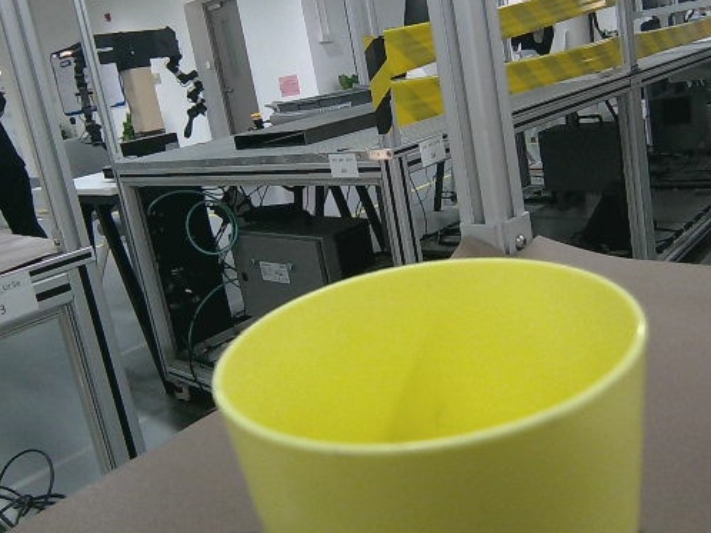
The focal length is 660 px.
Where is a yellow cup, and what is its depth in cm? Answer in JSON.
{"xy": [459, 396], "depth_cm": 15.6}
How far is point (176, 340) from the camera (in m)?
2.204
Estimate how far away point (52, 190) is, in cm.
81.4
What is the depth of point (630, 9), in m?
2.084
